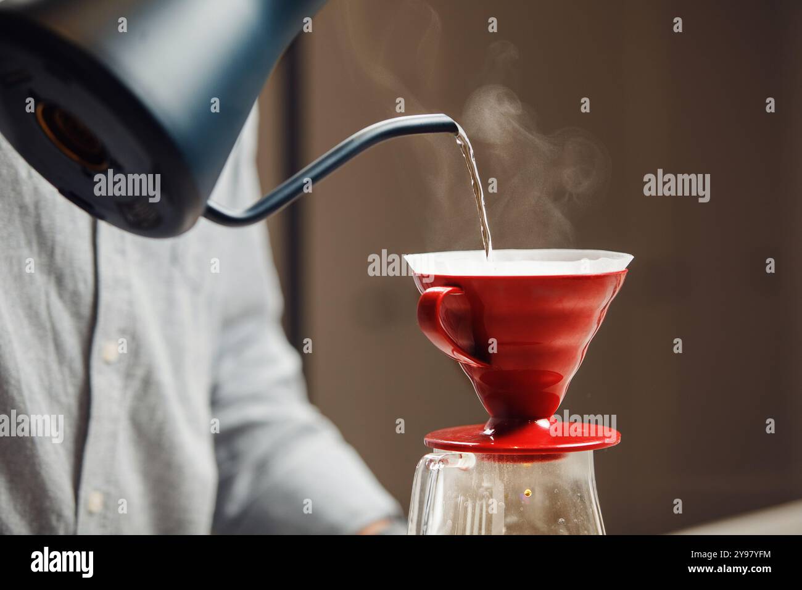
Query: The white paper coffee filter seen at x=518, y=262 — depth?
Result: 0.665 m.
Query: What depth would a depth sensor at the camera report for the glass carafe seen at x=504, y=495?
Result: 0.644 m.
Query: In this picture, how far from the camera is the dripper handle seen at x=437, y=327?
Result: 0.613 m.
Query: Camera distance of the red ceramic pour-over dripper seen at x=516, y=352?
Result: 0.629 m.
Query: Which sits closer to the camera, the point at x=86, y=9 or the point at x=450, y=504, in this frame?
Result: The point at x=86, y=9.
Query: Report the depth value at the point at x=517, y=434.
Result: 0.639 m.
